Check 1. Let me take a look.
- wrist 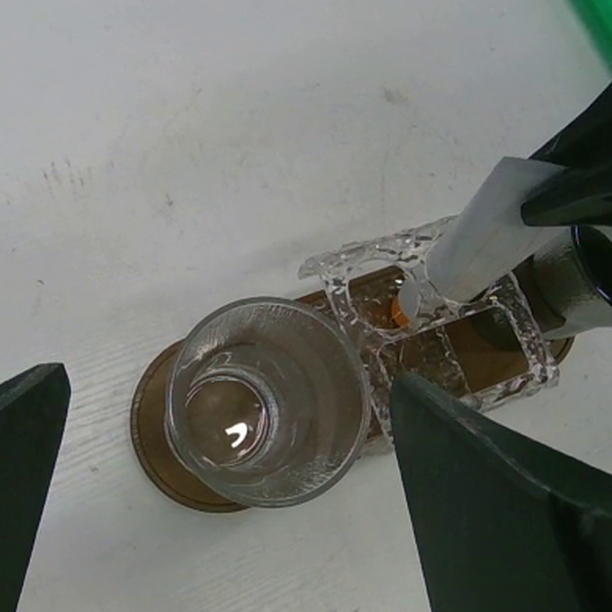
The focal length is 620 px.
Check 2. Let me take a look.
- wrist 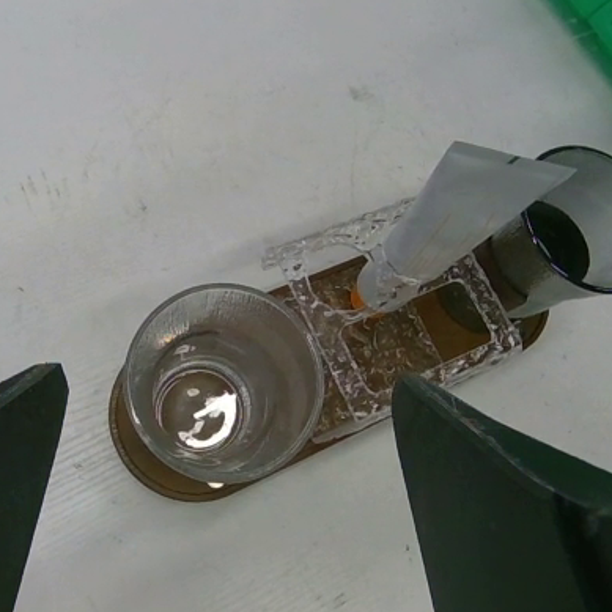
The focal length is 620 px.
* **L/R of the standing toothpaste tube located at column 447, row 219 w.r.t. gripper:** Right
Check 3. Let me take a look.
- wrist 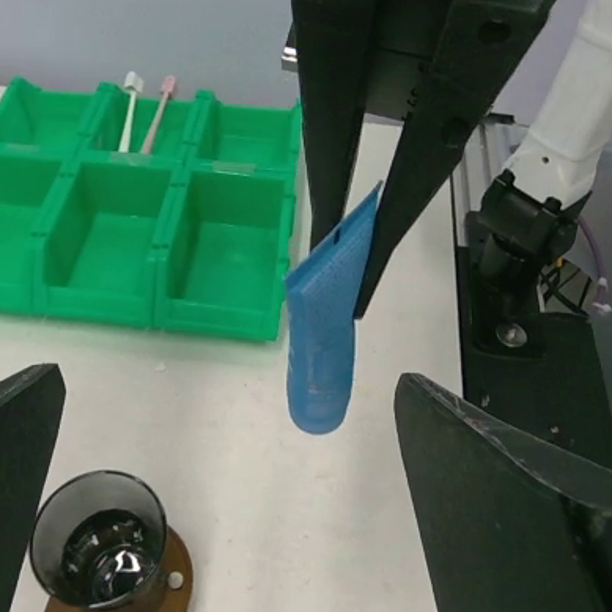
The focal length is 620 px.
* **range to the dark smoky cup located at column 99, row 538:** 0.426 m
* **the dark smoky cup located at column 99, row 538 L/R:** Left
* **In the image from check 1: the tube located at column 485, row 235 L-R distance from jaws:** 0.104 m to the right
